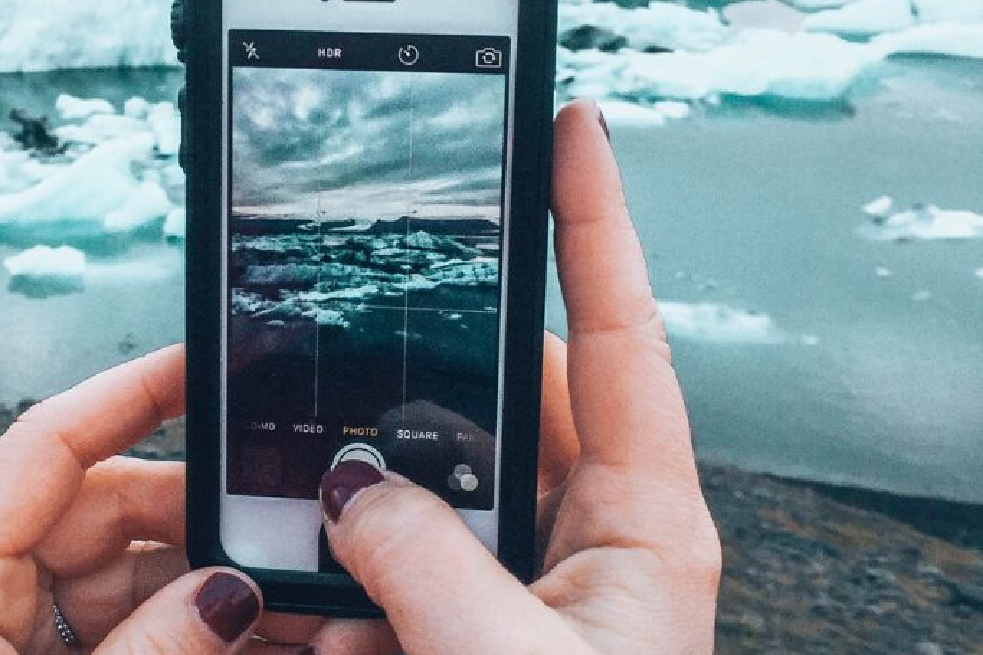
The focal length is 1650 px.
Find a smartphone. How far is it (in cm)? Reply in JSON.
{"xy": [363, 231], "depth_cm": 30.9}
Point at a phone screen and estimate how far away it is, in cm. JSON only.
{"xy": [363, 258], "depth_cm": 31.0}
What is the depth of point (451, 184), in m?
0.305
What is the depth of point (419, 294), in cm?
30.8
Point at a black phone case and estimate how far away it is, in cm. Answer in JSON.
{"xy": [206, 216], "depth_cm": 31.1}
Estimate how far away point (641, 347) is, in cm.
28.2
